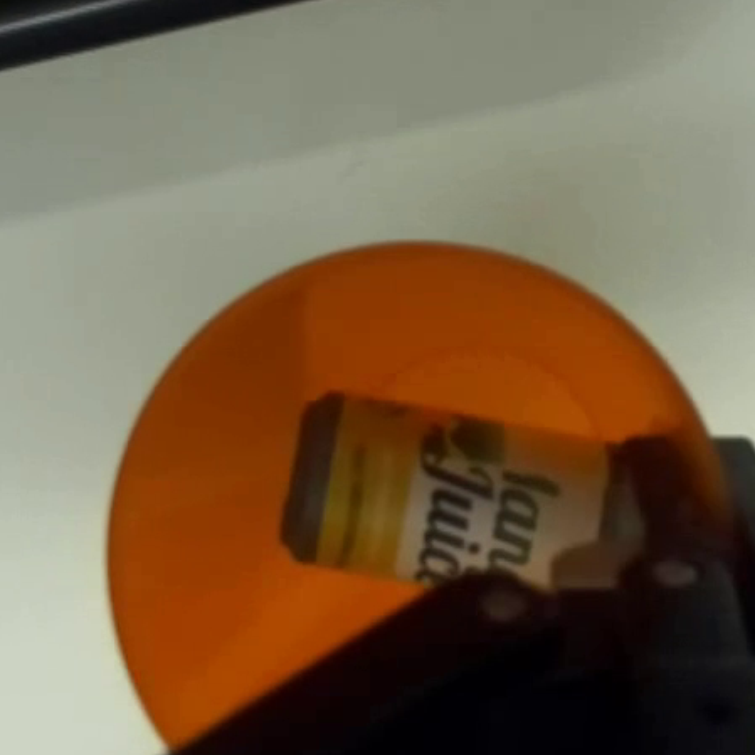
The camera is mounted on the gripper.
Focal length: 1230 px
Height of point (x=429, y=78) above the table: 0.00 m
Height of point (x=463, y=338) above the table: 0.08 m
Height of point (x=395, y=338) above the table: 0.08 m
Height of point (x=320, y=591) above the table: 0.09 m
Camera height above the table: 0.25 m
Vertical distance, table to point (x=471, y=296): 0.08 m
